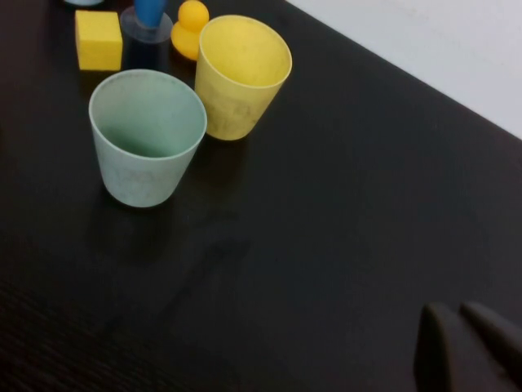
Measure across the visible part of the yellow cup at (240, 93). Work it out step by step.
Actual size ≈ 11.5 cm
Edges: (236, 138), (249, 18)
Size in the image = √((249 - 236)² + (138 - 18)²) = 121 px
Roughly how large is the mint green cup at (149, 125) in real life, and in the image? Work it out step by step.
Actual size ≈ 10.9 cm
Edges: (139, 69), (163, 201)
Size in the image = √((163 - 139)² + (201 - 69)²) = 134 px
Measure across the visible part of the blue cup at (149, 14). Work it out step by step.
Actual size ≈ 2.6 cm
Edges: (136, 14), (162, 14)
Size in the image = 162 - 136 = 26 px
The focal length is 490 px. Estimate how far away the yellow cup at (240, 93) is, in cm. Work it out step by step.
Distance = focal length × actual size / size in the image = 490 × 11.5 / 121 = 46.6 cm
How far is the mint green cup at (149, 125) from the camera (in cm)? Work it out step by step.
Distance = focal length × actual size / size in the image = 490 × 10.9 / 134 = 39.9 cm
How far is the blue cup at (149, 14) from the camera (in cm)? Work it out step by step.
Distance = focal length × actual size / size in the image = 490 × 2.6 / 26 = 49.0 cm
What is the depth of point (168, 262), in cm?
40.4
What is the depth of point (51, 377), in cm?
33.0
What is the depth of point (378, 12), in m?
0.632
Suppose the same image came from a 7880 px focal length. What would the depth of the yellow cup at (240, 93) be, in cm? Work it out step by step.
Distance = focal length × actual size / size in the image = 7880 × 11.5 / 121 = 748.9 cm
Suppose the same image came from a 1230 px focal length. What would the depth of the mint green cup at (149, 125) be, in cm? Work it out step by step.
Distance = focal length × actual size / size in the image = 1230 × 10.9 / 134 = 100.1 cm
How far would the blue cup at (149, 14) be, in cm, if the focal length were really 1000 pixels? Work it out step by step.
Distance = focal length × actual size / size in the image = 1000 × 2.6 / 26 = 100.0 cm
